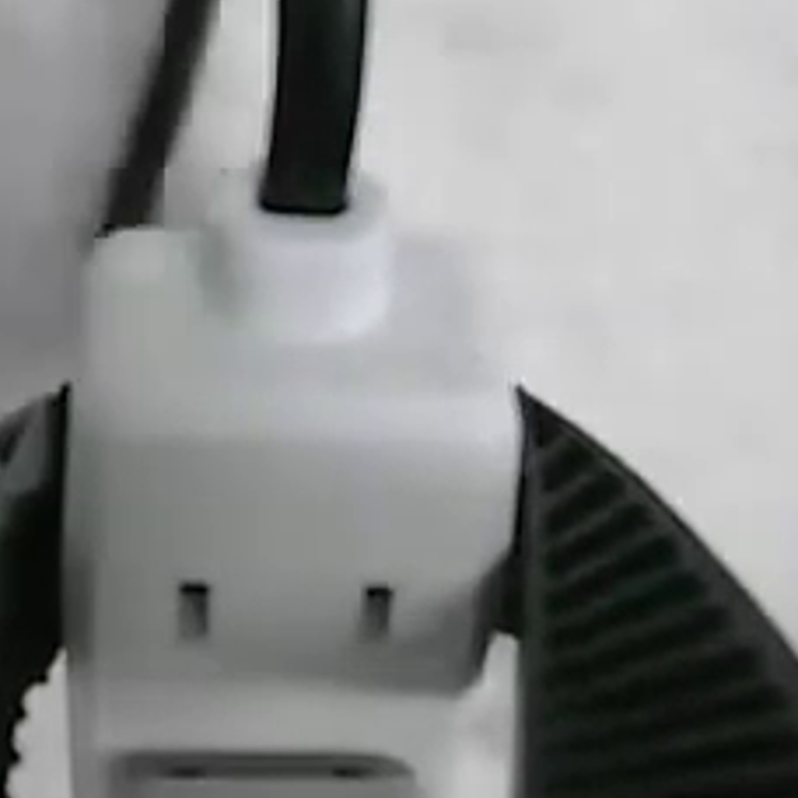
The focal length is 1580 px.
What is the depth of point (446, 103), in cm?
13.8
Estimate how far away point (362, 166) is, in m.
0.141
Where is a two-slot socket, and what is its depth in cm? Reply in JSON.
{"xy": [194, 603], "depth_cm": 10.4}
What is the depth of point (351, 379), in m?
0.100
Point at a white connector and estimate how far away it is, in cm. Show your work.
Pixel: (295, 414)
Opposite edges: (67, 591), (490, 603)
Size in the image = sqrt((490 - 67)**2 + (603 - 591)**2) = 423 px
Actual size ~ 2.8 cm
Depth = focal length * actual size / size in the image = 1580 * 2.8 / 423 = 10.5 cm
